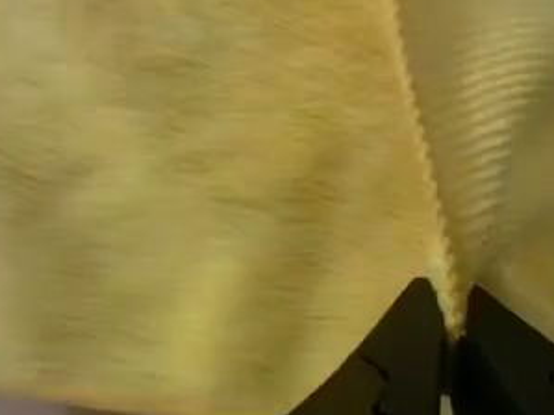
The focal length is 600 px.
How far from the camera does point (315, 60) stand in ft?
0.457

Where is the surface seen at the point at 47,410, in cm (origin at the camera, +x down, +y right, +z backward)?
(4.8, -5.3, -15.6)

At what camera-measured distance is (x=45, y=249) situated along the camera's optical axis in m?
0.151

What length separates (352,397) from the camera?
0.063 m

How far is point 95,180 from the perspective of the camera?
14.9 cm

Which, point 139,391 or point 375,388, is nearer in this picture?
point 375,388

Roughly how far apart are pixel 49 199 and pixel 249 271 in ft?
0.159

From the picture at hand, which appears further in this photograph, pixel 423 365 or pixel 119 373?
pixel 119 373

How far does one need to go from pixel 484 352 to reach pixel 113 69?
10.9 centimetres

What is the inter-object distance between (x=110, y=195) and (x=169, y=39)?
3.8cm

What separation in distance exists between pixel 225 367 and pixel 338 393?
8.7 centimetres

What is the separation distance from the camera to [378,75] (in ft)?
0.447

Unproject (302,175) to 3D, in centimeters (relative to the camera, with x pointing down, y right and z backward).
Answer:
(-0.8, 0.7, -14.2)

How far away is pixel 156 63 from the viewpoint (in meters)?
0.145

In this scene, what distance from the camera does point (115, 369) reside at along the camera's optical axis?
0.151 meters

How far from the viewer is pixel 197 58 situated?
144 millimetres

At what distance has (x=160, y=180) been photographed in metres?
0.147

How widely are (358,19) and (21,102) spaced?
79mm

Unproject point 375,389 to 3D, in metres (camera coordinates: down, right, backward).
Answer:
(0.020, 0.011, -0.064)

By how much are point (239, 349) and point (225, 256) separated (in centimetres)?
2.2
